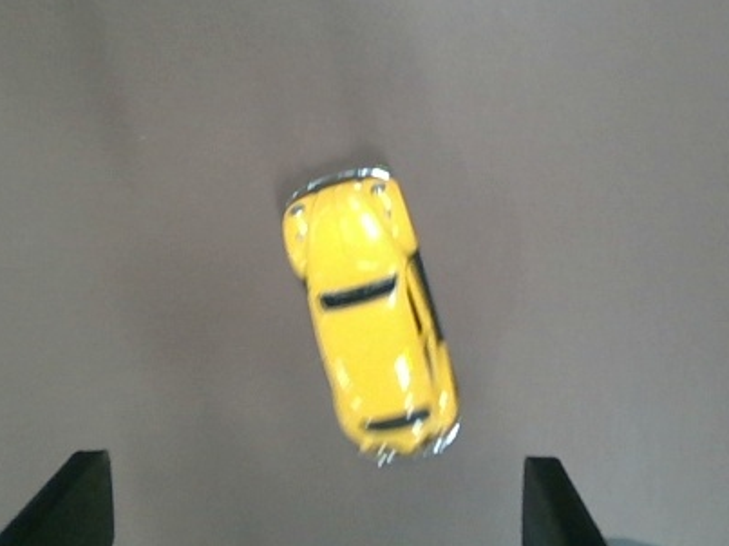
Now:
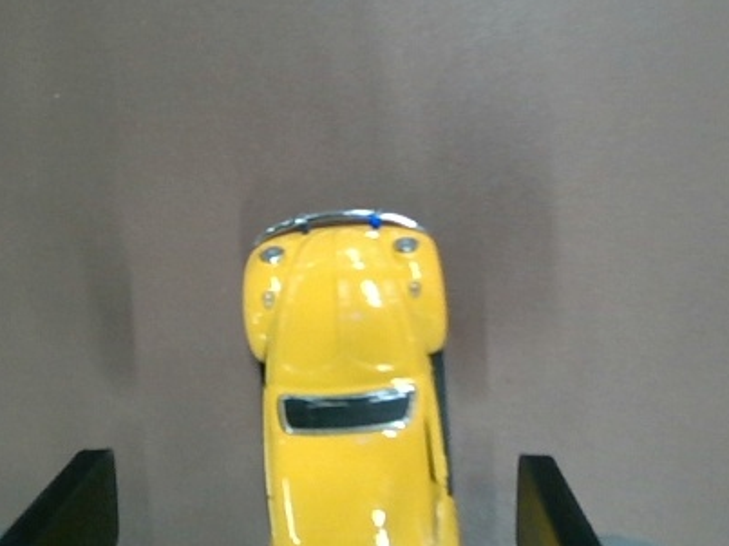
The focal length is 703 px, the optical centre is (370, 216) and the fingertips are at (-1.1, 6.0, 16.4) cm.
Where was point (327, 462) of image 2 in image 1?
[353, 328]
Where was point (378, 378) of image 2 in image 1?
[374, 271]
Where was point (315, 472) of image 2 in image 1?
[347, 336]
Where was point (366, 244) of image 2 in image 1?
[354, 192]
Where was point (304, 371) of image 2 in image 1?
[329, 276]
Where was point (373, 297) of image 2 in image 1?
[363, 222]
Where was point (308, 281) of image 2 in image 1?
[322, 221]
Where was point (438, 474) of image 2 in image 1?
[424, 325]
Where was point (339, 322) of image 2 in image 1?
[344, 242]
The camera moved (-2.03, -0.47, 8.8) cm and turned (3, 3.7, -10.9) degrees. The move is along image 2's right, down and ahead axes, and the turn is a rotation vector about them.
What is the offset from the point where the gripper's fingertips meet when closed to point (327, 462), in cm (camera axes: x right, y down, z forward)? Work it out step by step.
In image 1: (353, 328)
Lens distortion: small
Without the rotation = (353, 328) rotated by (-3, -3.7, 10.9) degrees = (283, 357)
Shift in y = 357 − 462 = -105 px
Pixels from centre = 357 − 216 = 141 px
Depth = (focal length × move down − pixels from centre × move ahead) ÷ shift = (703 × (-0.47) − 141 × 8.8) ÷ (-105) = (-330.41 − 1240.8) ÷ (-105) = -1571.21 ÷ (-105) = 15.0 cm
Right of the camera = (x − centre x) × depth ÷ focal length = (327 − 370) × 15.0 ÷ 703 = -0.9 cm
Down from the camera = (y − centre y) × depth ÷ focal length = (462 − 216) × 15.0 ÷ 703 = 5.2 cm
From the fingertips = (right, down, depth) − fingertips = (-0.9, 5.2, 15.0) − (-1.1, 6.0, 16.4) = (0.2, -0.8, -1.4) cm
Between the fingers? yes
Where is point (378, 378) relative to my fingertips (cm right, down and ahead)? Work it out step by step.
In image 1: (374, 271)
Lens distortion: small
Without the rotation = (374, 271) rotated by (-3, -3.7, 10.9) degrees = (315, 304)
Shift in y = 304 − 378 = -74 px
Pixels from centre = 304 − 216 = 88 px
Depth = (focal length × move down − pixels from centre × move ahead) ÷ shift = (703 × (-0.47) − 88 × 8.8) ÷ (-74) = (-330.41 − 774.4) ÷ (-74) = -1104.81 ÷ (-74) = 14.9 cm
Right of the camera = (x − centre x) × depth ÷ focal length = (378 − 370) × 14.9 ÷ 703 = 0.2 cm
Down from the camera = (y − centre y) × depth ÷ focal length = (378 − 216) × 14.9 ÷ 703 = 3.4 cm
From the fingertips = (right, down, depth) − fingertips = (0.2, 3.4, 14.9) − (-1.1, 6.0, 16.4) = (1.3, -2.6, -1.5) cm
Between the fingers? no
